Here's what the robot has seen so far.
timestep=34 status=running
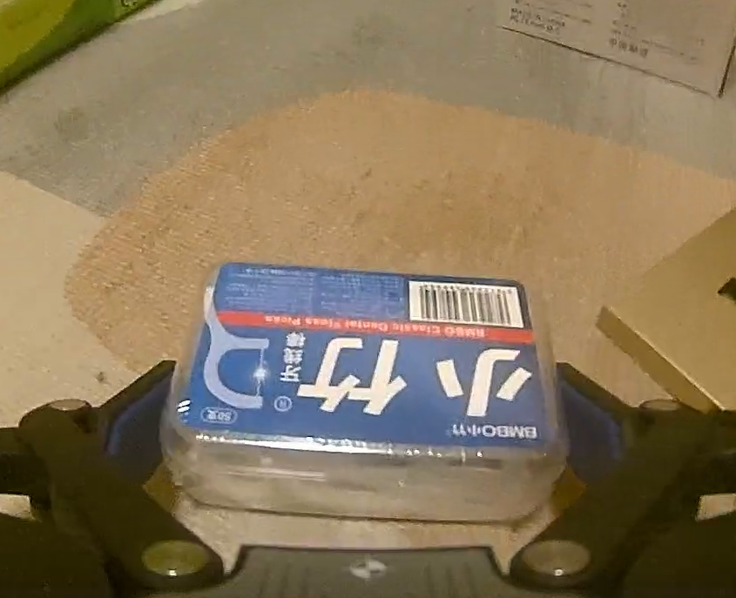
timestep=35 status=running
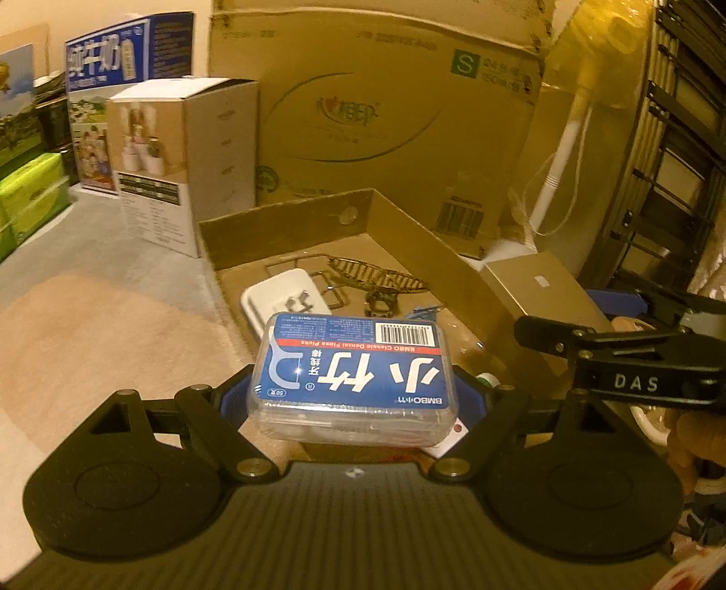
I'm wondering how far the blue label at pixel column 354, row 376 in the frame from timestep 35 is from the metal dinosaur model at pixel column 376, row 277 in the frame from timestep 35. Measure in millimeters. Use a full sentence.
The 3D distance between the metal dinosaur model at pixel column 376, row 277 in the frame from timestep 35 and the blue label at pixel column 354, row 376 in the frame from timestep 35 comes to 248 mm.
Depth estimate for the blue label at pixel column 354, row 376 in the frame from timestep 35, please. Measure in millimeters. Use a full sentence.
The camera depth at the blue label at pixel column 354, row 376 in the frame from timestep 35 is 122 mm.
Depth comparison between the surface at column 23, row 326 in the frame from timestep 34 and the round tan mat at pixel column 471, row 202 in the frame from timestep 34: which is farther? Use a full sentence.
Of the surface at column 23, row 326 in the frame from timestep 34 and the round tan mat at pixel column 471, row 202 in the frame from timestep 34, the more distant from the viewpoint is the round tan mat at pixel column 471, row 202 in the frame from timestep 34.
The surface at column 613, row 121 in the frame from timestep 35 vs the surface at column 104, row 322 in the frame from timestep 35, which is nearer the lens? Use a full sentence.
Comparing the surface at column 613, row 121 in the frame from timestep 35 and the surface at column 104, row 322 in the frame from timestep 35, the smaller distance from the camera belongs to the surface at column 104, row 322 in the frame from timestep 35.
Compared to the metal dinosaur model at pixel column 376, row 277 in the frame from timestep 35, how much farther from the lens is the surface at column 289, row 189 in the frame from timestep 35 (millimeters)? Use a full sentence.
The camera's distance to the surface at column 289, row 189 in the frame from timestep 35 is greater than its distance to the metal dinosaur model at pixel column 376, row 277 in the frame from timestep 35 by 62 mm.
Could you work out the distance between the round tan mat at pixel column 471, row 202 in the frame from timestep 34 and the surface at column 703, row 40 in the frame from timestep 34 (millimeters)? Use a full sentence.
The direct distance between the round tan mat at pixel column 471, row 202 in the frame from timestep 34 and the surface at column 703, row 40 in the frame from timestep 34 works out to 167 mm.
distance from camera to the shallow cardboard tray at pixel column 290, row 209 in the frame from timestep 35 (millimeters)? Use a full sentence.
Looking through the camera, the shallow cardboard tray at pixel column 290, row 209 in the frame from timestep 35 is about 341 mm away.
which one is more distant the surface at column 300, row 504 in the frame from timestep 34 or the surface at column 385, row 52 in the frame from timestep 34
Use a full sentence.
Looking at the surface at column 300, row 504 in the frame from timestep 34 and the surface at column 385, row 52 in the frame from timestep 34, the one further back is the surface at column 385, row 52 in the frame from timestep 34.
